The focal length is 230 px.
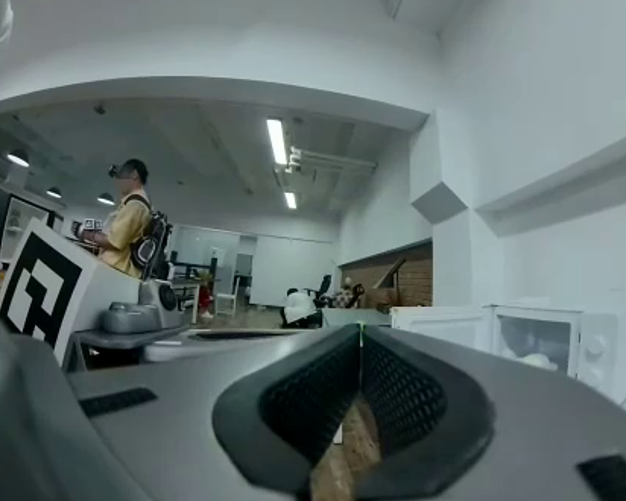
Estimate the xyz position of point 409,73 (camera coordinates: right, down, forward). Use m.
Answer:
(0.615, -1.218, 1.193)

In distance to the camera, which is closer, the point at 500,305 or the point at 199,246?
the point at 500,305

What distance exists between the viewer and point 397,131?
7.901 ft

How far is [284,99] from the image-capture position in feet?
4.184

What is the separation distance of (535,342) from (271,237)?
5.948 meters

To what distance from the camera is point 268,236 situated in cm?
609.0

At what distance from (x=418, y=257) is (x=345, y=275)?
349.8cm

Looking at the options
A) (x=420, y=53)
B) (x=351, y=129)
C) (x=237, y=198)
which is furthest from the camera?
(x=237, y=198)

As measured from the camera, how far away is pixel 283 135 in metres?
2.910

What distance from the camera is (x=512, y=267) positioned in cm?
85.6

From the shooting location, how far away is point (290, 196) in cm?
535.3

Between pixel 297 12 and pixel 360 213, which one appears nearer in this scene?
pixel 297 12

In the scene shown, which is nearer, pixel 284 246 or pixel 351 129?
pixel 351 129

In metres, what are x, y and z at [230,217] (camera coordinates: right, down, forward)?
(-2.208, -0.821, 6.097)

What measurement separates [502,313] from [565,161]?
58.2 centimetres

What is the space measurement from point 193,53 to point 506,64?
73.86 inches

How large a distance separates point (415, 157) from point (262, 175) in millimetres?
4438

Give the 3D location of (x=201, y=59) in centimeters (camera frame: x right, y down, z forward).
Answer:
(-78.8, -116.1, 115.4)

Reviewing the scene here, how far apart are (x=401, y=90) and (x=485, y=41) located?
2.009 feet

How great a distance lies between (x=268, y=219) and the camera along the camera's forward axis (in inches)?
239.77

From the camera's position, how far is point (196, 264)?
6088mm

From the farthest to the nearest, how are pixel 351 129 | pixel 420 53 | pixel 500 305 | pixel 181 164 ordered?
pixel 181 164, pixel 351 129, pixel 420 53, pixel 500 305

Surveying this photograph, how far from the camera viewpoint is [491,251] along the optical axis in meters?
0.954
